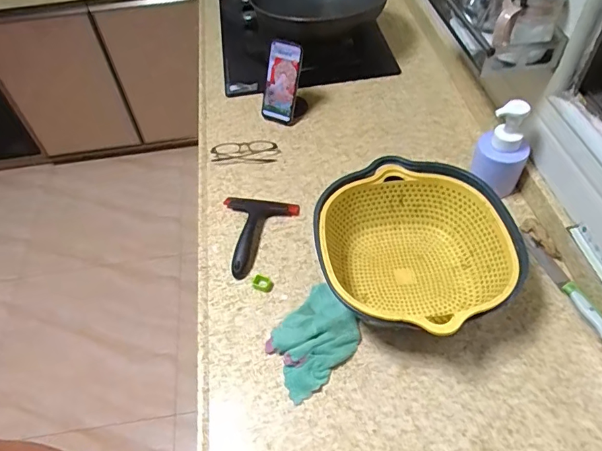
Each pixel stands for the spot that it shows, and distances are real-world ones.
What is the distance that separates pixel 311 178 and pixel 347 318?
318 mm

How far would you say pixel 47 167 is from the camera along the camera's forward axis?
2046 mm

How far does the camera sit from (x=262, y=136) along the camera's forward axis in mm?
977

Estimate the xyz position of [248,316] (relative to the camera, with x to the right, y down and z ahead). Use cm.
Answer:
(-8.2, 14.1, 71.3)

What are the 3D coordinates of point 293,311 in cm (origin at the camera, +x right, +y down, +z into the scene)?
(-1.1, 13.2, 70.2)

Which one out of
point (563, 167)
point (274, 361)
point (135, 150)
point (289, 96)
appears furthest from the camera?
point (135, 150)

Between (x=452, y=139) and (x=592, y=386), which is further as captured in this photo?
(x=452, y=139)

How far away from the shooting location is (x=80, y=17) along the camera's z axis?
1641 millimetres

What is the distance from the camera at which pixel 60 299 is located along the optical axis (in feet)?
5.501

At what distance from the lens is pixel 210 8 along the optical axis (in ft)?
4.145

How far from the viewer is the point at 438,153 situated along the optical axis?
2.968 ft

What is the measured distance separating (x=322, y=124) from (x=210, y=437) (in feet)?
2.107

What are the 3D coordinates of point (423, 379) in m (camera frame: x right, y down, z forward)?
(0.167, 0.210, 0.630)

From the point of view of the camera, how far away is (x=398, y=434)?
1.931 ft

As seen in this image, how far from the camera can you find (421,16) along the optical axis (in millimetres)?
1160

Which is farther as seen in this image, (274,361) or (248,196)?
(248,196)

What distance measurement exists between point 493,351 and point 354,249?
9.92 inches

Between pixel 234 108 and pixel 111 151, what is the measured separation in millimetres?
1261

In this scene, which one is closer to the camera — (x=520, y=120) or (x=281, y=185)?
(x=520, y=120)

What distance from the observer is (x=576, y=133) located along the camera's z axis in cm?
69.7

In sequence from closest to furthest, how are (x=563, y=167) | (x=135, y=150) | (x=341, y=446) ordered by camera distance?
(x=341, y=446), (x=563, y=167), (x=135, y=150)

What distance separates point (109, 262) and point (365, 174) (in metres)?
1.312

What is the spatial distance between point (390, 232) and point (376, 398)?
0.274 metres
